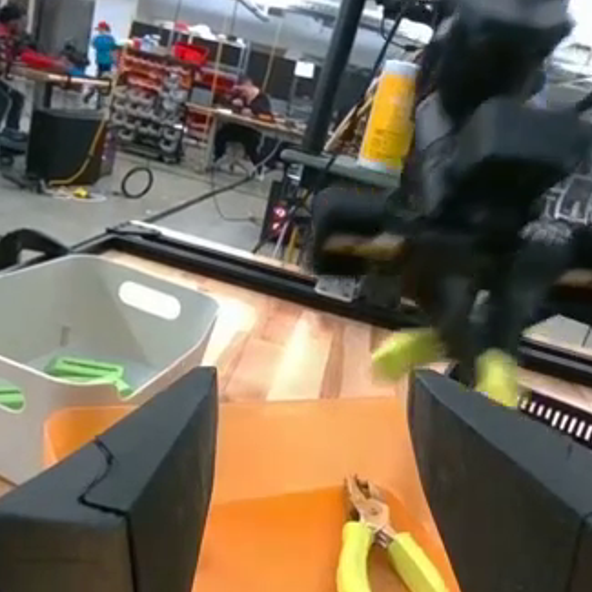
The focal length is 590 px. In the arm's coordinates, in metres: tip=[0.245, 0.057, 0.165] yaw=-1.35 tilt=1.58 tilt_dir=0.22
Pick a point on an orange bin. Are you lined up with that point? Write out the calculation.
Orange bin: pixel (294, 443)
Spot straight below the gripper: below the image
Gap right in the image ≈ 0.054 m
Gap up in the image ≈ 0.235 m
Image right, in the arm's axes = (cos(yaw), sin(yaw)) = (cos(-1.35), sin(-1.35)) = (0.219, -0.976)
Image up, in the arm's axes = (-sin(yaw), cos(yaw)) = (0.976, 0.219)
Move = gap right · image right + gap up · image up = 0.054 · (0.219, -0.976) + 0.235 · (0.976, 0.219) = (0.241, -0.001) m
New position = tip + move = (0.245, 0.057) + (0.241, -0.001) = (0.486, 0.056) m
Distance to move = √(0.241² + (-0.001)²) = 0.241 m
Lined up (within 0.02 m)? 0.241 ≥ 0.02, so no
